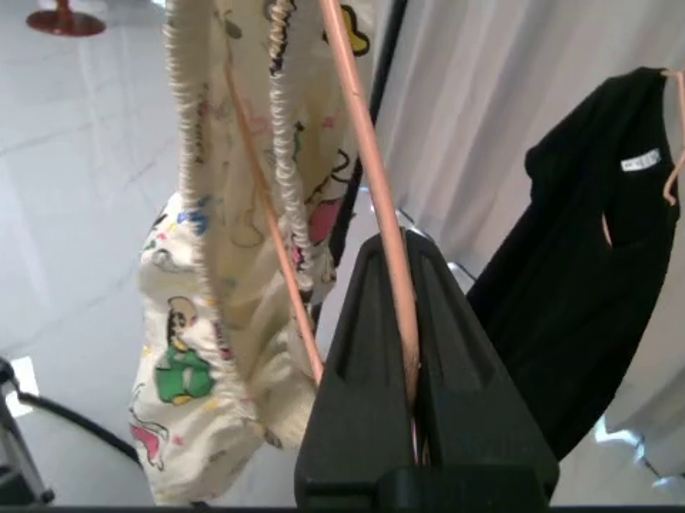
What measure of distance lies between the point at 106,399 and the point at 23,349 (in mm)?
265

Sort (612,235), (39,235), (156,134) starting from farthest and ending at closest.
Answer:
(156,134) → (39,235) → (612,235)

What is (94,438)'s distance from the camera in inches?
42.66

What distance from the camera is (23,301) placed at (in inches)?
51.13

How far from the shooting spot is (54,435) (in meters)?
1.075

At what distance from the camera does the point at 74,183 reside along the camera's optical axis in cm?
168.3

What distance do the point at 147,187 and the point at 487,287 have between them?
4.669 feet

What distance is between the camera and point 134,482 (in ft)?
3.387

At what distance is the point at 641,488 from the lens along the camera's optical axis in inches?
47.59

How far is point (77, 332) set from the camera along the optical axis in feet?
4.147

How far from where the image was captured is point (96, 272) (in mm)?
1421

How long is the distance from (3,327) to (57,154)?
80.9 centimetres

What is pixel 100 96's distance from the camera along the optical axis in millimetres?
2123

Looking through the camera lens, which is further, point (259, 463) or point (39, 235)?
point (39, 235)

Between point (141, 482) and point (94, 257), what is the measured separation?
0.734 meters

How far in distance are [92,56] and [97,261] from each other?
1.476m

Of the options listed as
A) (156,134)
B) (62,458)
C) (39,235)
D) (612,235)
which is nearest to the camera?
(612,235)

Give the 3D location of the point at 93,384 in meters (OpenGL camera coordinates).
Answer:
(-0.623, -0.321, -1.172)

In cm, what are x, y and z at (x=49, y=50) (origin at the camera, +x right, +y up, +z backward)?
(-146.4, 103.2, -233.9)

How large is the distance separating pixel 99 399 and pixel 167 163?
40.59 inches

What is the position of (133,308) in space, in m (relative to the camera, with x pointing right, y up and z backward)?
(-0.604, -0.151, -1.356)

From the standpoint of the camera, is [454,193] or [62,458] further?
[454,193]

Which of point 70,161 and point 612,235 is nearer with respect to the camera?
point 612,235
